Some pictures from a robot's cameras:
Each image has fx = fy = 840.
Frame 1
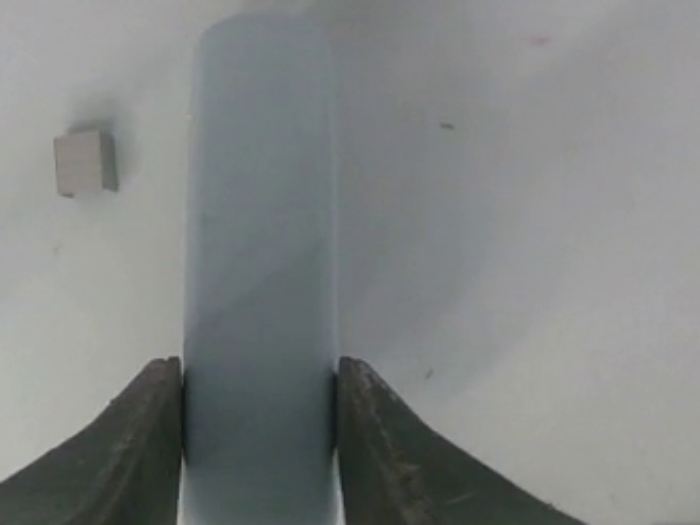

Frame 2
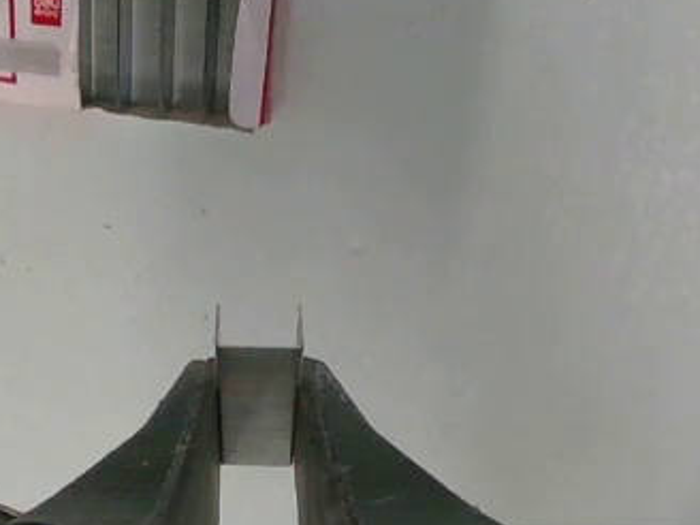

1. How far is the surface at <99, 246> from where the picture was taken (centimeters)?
25.2 cm.
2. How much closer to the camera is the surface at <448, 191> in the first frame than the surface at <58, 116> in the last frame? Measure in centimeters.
5.0 cm.
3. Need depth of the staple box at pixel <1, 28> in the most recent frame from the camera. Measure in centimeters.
22.5 cm.
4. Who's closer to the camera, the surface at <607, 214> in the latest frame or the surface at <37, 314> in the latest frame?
The surface at <607, 214> in the latest frame.
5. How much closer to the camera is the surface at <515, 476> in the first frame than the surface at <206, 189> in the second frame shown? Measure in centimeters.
5.0 cm.
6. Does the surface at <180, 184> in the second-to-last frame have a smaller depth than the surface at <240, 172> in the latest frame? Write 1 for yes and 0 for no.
1
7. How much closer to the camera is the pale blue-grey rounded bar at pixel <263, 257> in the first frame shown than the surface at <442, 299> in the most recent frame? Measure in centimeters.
8.6 cm.
